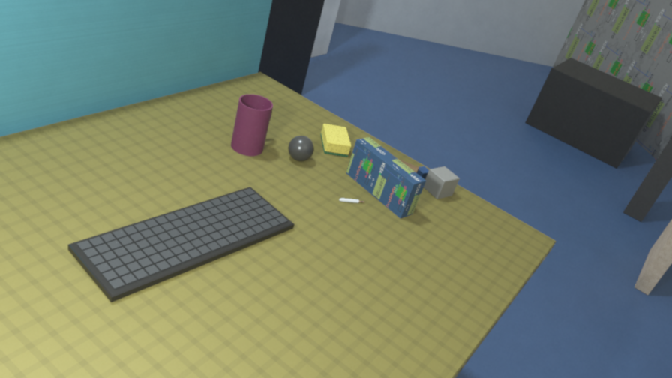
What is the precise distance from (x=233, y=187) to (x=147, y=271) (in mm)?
304

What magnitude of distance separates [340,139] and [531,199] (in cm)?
174.3

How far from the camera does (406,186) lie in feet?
3.859

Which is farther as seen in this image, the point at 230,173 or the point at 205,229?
the point at 230,173

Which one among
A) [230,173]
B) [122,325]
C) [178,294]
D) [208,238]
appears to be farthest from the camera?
[230,173]

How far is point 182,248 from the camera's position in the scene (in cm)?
94.8

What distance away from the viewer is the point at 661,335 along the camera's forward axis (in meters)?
2.197

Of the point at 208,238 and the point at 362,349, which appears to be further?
the point at 208,238

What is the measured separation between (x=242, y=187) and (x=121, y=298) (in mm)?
369

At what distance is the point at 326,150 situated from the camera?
134.4 centimetres

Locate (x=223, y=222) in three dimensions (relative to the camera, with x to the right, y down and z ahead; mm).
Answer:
(-197, 58, 1025)

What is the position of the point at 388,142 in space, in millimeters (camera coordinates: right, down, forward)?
(264, -234, 2937)

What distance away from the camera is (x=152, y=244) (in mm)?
936

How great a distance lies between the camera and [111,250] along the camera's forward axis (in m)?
0.906

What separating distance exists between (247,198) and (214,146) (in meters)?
0.209

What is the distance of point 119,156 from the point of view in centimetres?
113.7

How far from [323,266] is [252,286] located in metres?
0.142

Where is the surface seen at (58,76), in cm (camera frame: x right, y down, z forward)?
(-54.0, -21.9, 114.8)

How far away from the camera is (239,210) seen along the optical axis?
1.065 m

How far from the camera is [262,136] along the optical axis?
1245 mm

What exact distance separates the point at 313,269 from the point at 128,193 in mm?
359

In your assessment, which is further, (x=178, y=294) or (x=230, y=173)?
(x=230, y=173)

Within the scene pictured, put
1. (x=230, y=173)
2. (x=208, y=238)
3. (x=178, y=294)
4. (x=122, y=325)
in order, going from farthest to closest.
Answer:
1. (x=230, y=173)
2. (x=208, y=238)
3. (x=178, y=294)
4. (x=122, y=325)
